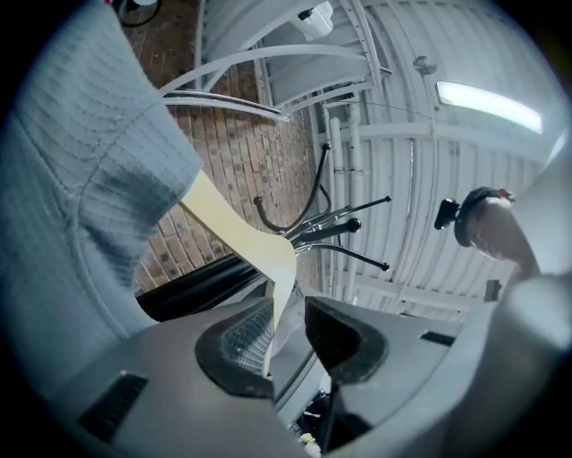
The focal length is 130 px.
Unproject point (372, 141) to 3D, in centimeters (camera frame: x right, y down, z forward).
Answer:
(90.8, -94.9, 113.9)

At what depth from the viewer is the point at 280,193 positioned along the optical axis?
93.8 cm

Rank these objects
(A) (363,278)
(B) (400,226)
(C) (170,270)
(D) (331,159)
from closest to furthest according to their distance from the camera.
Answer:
(C) (170,270) < (D) (331,159) < (B) (400,226) < (A) (363,278)

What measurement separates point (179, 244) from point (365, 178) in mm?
1732

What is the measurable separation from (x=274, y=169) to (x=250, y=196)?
10.81 inches

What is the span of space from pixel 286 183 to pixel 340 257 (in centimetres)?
110.1

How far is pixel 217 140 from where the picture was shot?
53.5 cm

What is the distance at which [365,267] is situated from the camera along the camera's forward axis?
5.789 feet

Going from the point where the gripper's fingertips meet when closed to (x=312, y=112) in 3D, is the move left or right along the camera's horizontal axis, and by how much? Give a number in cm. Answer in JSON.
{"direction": "right", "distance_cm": 25.1}

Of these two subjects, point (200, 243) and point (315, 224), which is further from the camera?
point (200, 243)

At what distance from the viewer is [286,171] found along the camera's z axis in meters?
0.955

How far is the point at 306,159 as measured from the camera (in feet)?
3.736

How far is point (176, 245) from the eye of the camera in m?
0.473

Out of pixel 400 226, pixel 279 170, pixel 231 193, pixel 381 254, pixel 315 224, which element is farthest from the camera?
pixel 381 254

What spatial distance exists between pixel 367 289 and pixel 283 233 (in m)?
1.994

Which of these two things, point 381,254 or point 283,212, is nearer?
point 283,212

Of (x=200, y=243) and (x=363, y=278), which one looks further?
(x=363, y=278)

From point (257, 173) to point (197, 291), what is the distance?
0.753 meters

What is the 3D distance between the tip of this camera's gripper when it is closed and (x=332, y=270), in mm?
1753

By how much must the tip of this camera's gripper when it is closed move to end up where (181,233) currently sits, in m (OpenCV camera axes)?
(-0.452, -0.044, 0.377)

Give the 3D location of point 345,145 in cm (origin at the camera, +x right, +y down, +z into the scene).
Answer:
(59.3, -86.8, 116.9)

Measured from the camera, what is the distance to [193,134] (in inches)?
17.39

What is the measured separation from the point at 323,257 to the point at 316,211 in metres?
0.675

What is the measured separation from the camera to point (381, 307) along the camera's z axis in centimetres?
184.0

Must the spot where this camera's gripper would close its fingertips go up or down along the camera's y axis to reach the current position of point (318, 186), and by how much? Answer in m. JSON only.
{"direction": "up", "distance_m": 0.158}

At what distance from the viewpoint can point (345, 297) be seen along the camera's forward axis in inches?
71.03

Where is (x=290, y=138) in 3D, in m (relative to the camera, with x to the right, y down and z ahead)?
(0.032, -0.730, 0.938)
